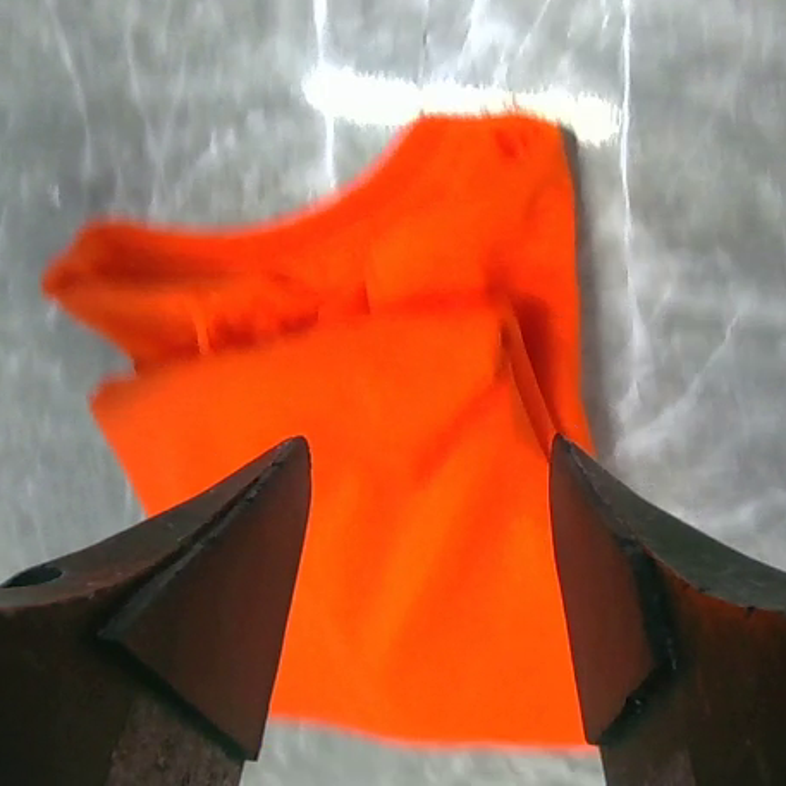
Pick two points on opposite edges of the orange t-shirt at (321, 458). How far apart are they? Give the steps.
Real size ≈ 22.8 cm
Endpoints: (307, 210), (338, 725)
Apparent size = sqrt((338 - 307)^2 + (725 - 210)^2) = 516 px
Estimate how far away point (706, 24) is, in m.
0.201
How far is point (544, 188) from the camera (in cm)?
21.5
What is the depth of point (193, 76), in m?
0.267
